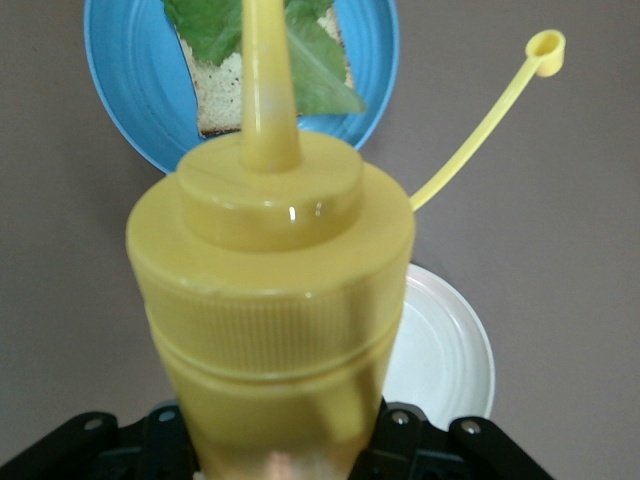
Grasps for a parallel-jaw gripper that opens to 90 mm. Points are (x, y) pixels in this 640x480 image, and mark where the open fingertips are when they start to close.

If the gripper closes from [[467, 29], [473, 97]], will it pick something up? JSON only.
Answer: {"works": false, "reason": "misses"}

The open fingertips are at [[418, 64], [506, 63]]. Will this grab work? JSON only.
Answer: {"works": false, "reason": "finger_hits_object"}

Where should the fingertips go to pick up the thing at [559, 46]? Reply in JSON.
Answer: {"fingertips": [[508, 34], [534, 97]]}

